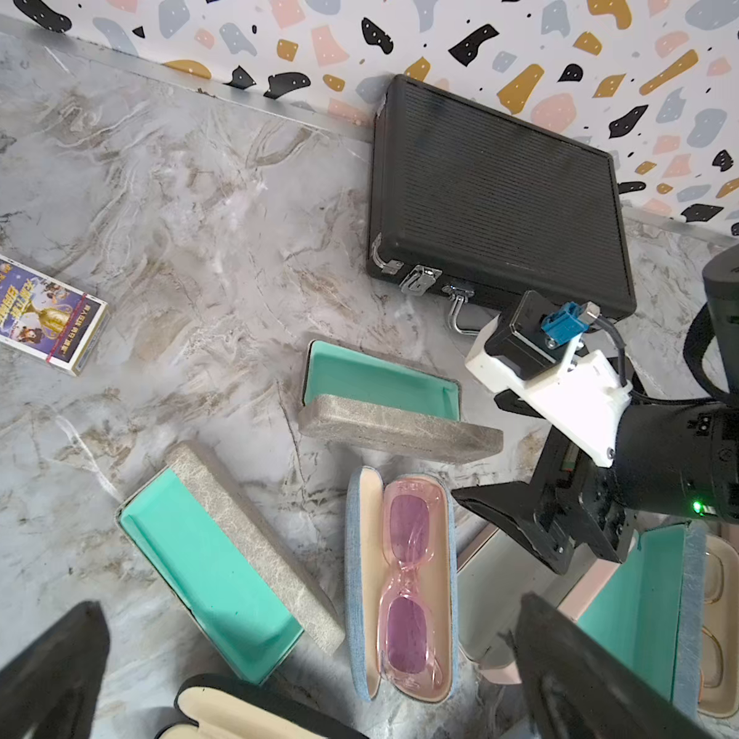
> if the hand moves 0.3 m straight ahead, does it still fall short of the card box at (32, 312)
No.
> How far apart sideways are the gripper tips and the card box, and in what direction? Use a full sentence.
Measured left/right from the fingertips, the card box sits 0.215 m to the left.
